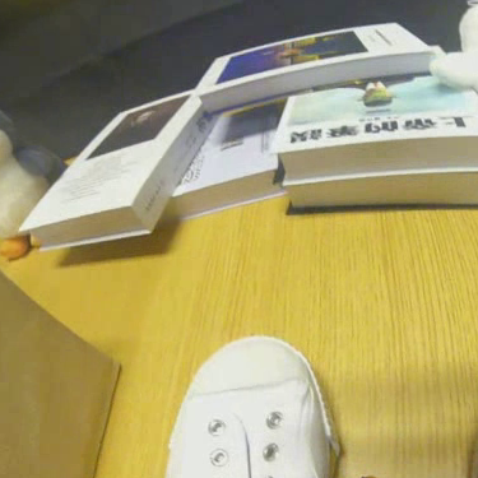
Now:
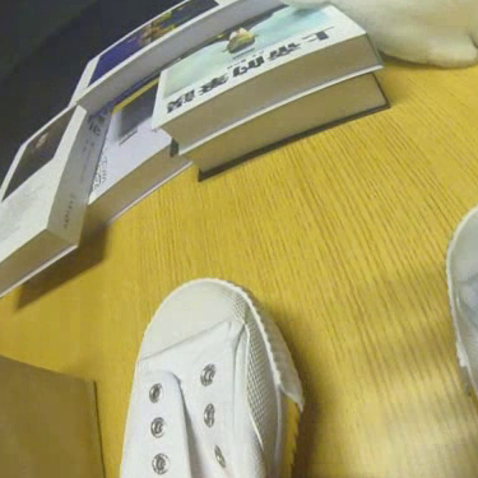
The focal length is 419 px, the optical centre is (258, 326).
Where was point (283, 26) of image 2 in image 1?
[423, 96]
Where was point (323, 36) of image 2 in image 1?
[460, 123]
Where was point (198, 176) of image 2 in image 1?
[287, 209]
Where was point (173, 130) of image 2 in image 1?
[286, 160]
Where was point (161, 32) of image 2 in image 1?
[302, 57]
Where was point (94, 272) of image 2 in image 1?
[155, 260]
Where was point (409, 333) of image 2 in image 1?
[440, 419]
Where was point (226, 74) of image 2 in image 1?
[357, 126]
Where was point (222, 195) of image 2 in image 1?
[306, 236]
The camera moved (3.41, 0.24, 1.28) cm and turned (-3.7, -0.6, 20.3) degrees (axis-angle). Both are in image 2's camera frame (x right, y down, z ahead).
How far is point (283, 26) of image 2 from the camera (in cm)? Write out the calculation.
Same point in image 1: (423, 96)
Lens distortion: too large to triangulate
Depth ≈ 23.8 cm
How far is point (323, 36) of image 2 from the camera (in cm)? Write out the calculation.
Same point in image 1: (460, 123)
Lens distortion: too large to triangulate
Depth ≈ 20.6 cm
